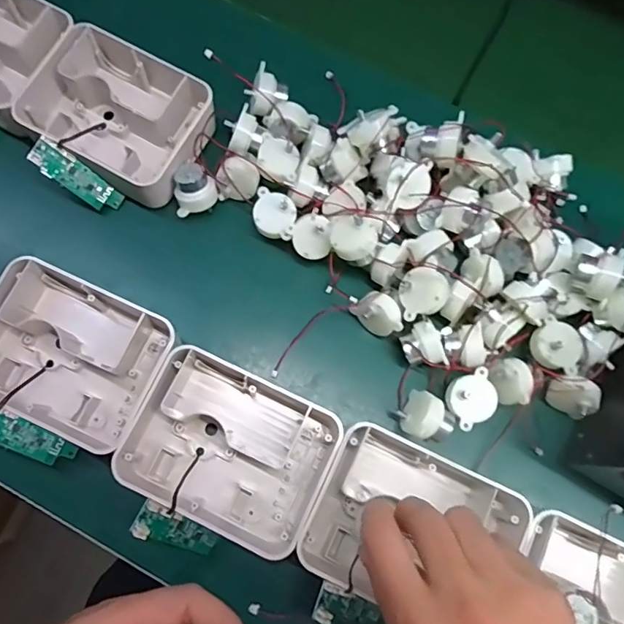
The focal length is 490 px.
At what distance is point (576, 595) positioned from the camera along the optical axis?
30.5cm

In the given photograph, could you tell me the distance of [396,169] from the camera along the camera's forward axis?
0.356 meters

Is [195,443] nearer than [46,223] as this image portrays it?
Yes

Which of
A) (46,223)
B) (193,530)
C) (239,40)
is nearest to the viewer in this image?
(193,530)

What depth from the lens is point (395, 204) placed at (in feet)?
1.190

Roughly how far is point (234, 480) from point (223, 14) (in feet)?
1.326

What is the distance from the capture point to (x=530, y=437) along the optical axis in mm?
365

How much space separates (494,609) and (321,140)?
1.052 ft

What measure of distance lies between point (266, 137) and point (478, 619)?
0.336 meters

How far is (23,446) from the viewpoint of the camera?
0.308 m

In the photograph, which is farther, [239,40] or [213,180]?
[239,40]

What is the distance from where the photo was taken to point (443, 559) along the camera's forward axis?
240 mm

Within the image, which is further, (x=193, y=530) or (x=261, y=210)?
(x=261, y=210)

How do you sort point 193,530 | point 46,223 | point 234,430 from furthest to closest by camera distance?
1. point 46,223
2. point 234,430
3. point 193,530

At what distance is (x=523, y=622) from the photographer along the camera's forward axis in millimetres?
216

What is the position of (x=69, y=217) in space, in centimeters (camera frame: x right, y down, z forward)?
(-19.7, -7.6, 38.5)

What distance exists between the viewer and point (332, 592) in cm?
29.1

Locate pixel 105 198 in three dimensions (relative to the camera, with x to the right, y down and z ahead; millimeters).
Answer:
(-165, -90, 379)

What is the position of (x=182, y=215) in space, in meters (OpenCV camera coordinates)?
(-0.103, -0.075, 0.378)

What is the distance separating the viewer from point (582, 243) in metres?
0.384

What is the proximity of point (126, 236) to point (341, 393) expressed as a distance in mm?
213

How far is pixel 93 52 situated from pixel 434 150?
0.278 metres

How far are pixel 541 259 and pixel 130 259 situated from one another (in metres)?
0.308
